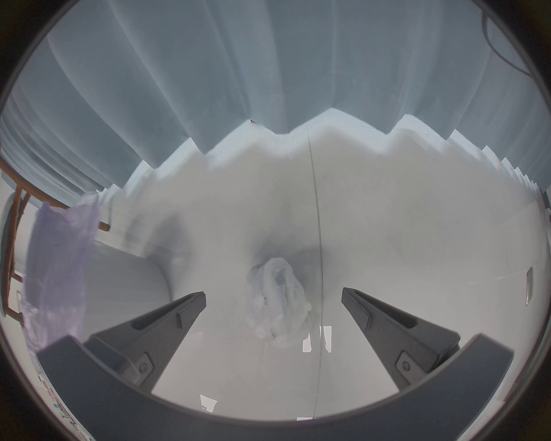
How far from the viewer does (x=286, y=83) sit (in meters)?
0.181

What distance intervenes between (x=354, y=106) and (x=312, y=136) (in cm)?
11.7

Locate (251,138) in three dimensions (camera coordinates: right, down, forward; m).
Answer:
(-0.058, -0.203, 0.333)

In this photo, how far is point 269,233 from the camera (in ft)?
0.777

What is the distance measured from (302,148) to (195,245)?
28.9 cm

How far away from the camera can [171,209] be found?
11.36 inches

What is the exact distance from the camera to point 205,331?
189mm

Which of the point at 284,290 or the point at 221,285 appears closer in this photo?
the point at 284,290

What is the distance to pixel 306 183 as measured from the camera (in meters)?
0.260

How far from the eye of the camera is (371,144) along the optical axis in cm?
27.1

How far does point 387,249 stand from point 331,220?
10.1 cm

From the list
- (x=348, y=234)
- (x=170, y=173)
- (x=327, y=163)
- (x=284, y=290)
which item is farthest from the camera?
(x=170, y=173)

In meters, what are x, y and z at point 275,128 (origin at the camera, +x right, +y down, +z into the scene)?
(0.001, -0.191, 0.275)

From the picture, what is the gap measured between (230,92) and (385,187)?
0.358m

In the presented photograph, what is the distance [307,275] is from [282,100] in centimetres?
28.4

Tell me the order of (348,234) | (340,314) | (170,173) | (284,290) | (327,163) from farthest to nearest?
1. (170,173)
2. (327,163)
3. (348,234)
4. (340,314)
5. (284,290)

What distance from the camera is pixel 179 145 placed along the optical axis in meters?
0.348

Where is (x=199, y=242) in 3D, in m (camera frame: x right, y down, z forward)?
(-0.137, 0.039, 0.250)

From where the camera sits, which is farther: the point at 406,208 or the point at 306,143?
the point at 306,143

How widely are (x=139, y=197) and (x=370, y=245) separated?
56.6 cm

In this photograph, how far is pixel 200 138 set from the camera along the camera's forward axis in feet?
0.876

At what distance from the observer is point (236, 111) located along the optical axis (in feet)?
0.936
